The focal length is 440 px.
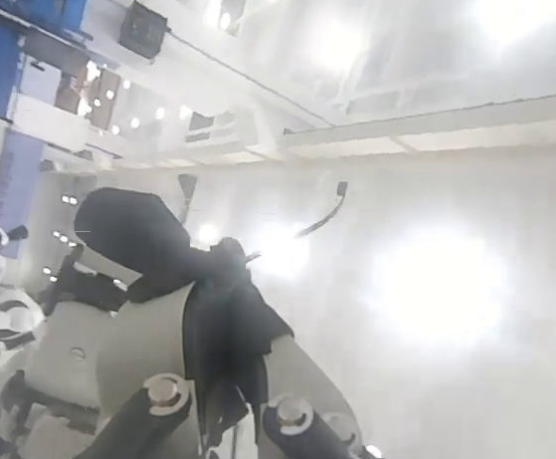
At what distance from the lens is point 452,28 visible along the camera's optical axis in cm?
332.8

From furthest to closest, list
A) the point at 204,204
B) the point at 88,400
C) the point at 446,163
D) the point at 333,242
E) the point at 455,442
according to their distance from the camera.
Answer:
the point at 204,204 → the point at 333,242 → the point at 446,163 → the point at 455,442 → the point at 88,400

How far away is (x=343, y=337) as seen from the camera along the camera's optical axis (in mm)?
3425

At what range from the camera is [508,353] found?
236.3 centimetres

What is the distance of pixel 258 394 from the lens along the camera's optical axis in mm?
110

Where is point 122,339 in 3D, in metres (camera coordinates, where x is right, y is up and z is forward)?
(-0.045, -0.032, 0.120)

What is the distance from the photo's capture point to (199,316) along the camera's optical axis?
0.407 feet

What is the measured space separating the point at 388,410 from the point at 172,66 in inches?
140.46

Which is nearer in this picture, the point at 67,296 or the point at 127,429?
the point at 127,429

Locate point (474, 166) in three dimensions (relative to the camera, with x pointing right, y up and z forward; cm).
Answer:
(118.4, 33.5, 295.7)

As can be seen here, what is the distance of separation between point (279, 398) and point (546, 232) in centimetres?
270.3

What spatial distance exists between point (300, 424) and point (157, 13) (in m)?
4.83

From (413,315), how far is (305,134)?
5.909 ft

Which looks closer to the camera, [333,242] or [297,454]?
[297,454]

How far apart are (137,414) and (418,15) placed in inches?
158.63

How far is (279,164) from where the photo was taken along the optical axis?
4.87 metres

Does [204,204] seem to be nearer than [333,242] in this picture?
No

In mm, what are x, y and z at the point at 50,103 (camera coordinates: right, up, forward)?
(-3007, 1571, 5859)

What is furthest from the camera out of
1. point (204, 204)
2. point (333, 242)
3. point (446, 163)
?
point (204, 204)

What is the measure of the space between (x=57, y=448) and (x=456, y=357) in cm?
275.2

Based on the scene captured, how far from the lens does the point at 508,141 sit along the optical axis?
253.7 cm

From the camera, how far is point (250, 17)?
19.790 feet

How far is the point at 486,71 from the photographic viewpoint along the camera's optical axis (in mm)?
2873
